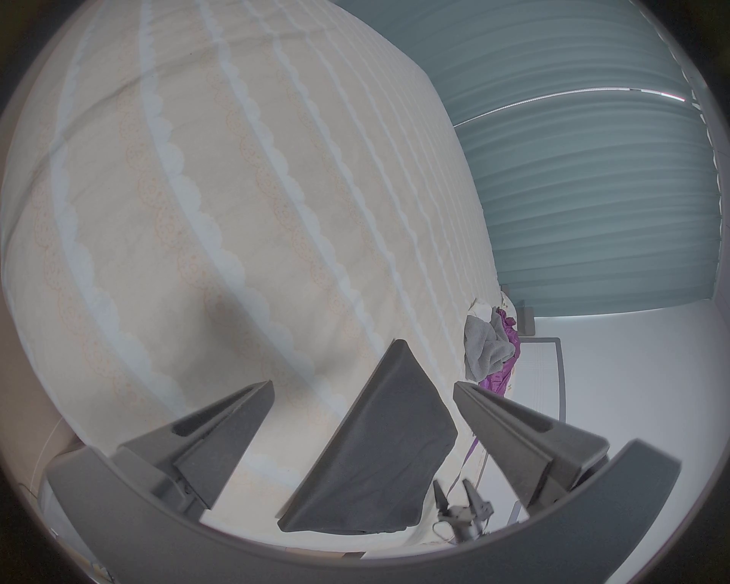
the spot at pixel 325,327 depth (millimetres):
162
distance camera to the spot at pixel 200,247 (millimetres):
96
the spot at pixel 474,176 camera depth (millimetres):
1167
